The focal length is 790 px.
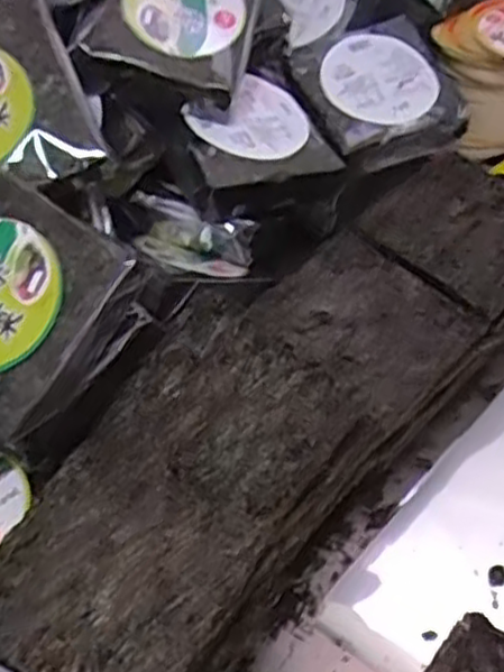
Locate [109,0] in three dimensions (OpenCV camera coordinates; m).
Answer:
(-0.161, -0.381, 0.945)

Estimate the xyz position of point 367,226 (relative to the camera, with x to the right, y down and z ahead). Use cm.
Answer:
(13.3, -12.5, 90.9)

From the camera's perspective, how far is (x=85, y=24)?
36.35 inches

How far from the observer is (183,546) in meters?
0.613

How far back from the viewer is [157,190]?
1.023 meters

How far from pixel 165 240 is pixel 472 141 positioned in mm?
541

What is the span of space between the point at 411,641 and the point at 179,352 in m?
0.336

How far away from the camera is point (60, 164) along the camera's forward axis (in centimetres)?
84.6

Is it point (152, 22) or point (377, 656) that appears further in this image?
point (152, 22)

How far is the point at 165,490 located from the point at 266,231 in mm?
476

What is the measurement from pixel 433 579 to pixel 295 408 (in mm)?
213

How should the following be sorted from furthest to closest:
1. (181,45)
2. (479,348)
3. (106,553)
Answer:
(181,45), (479,348), (106,553)

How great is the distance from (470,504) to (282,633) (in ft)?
0.781

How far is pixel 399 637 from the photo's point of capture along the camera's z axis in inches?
27.12

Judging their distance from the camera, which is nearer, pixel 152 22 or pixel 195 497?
pixel 195 497

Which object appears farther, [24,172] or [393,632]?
[24,172]

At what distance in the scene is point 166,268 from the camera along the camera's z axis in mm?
931

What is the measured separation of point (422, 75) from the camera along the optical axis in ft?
3.557

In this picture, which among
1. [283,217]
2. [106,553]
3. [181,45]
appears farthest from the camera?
[283,217]

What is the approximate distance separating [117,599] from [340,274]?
0.422 metres

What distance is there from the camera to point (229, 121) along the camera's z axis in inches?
38.38

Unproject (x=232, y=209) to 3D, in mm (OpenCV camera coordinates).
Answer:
(-22, -153, 979)

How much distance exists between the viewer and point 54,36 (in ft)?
2.812
